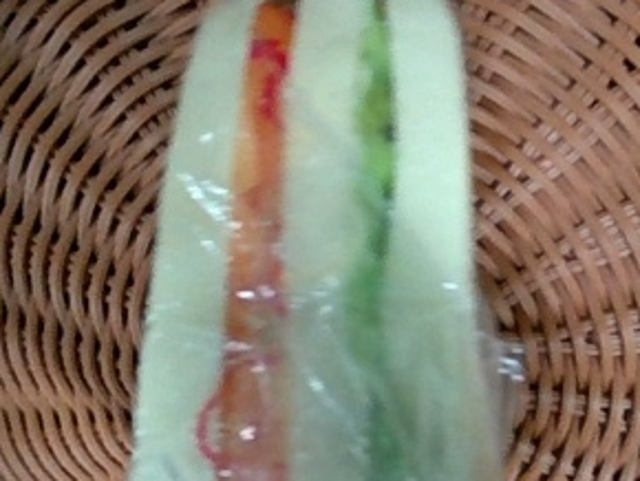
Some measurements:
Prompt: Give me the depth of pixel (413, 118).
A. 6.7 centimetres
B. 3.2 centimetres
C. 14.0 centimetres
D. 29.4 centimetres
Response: C. 14.0 centimetres

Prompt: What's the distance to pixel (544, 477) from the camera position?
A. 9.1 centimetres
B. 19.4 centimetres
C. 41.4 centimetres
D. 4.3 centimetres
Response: B. 19.4 centimetres

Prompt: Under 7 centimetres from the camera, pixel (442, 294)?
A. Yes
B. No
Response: B. No

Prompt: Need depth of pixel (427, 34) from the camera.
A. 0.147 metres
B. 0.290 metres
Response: A. 0.147 metres

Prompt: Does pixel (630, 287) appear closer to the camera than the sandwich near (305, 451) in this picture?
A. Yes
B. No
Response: B. No

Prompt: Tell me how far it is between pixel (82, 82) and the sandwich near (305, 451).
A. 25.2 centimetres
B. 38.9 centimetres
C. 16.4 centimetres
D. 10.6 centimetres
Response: D. 10.6 centimetres

